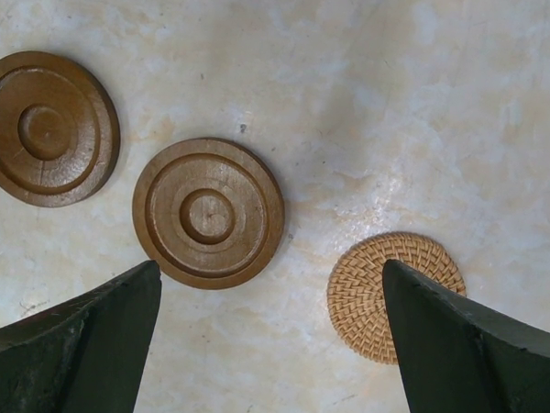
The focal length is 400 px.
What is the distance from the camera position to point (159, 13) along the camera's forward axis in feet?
0.878

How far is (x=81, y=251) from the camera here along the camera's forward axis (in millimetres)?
312

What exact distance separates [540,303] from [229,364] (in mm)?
236

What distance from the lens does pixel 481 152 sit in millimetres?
260

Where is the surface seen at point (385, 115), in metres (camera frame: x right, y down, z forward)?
(0.073, -0.061, 0.263)

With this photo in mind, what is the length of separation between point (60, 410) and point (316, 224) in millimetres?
219

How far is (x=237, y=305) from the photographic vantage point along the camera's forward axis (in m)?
0.304

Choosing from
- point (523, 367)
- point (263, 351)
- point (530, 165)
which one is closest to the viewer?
point (523, 367)

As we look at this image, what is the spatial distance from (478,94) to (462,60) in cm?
2.4

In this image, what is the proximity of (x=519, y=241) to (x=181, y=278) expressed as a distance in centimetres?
24.1

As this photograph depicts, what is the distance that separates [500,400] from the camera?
0.070 metres

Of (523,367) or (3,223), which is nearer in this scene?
(523,367)

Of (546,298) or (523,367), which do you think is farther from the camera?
(546,298)

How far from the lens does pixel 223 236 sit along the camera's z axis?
11.30 inches

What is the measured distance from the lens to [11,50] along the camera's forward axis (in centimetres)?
28.6

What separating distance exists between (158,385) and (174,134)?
0.206m

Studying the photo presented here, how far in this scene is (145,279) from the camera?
12.8cm

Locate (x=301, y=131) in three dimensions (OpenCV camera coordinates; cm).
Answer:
(1.8, -5.1, 27.2)

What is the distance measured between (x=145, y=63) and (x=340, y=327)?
234mm

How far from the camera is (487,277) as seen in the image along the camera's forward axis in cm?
27.6

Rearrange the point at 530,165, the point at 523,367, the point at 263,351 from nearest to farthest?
the point at 523,367, the point at 530,165, the point at 263,351

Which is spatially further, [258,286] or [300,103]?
[258,286]

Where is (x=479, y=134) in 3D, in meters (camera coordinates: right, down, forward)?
(0.135, -0.047, 0.258)
